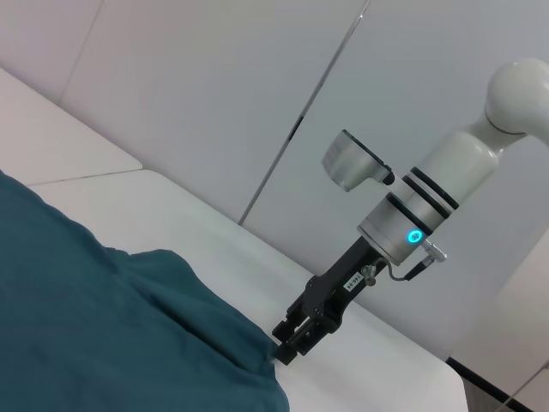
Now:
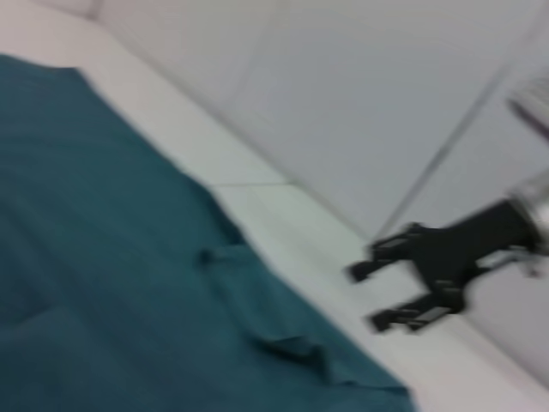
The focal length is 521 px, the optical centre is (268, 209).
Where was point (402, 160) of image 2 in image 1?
[255, 132]
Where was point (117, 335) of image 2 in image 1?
out of view
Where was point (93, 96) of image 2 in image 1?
out of view
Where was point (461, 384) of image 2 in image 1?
[334, 357]
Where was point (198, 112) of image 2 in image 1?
[20, 99]
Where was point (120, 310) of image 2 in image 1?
out of view
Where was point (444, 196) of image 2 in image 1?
[301, 166]
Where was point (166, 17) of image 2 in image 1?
out of view
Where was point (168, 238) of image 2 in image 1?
out of view
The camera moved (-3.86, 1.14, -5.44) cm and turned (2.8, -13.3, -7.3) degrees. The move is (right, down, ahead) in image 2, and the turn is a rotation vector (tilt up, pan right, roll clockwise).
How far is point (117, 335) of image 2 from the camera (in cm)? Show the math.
Same point in image 1: out of view, so can't triangulate
Estimated depth ≈ 37.5 cm
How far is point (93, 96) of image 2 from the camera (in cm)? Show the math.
Same point in image 1: out of view, so can't triangulate
Estimated depth ≈ 74.5 cm
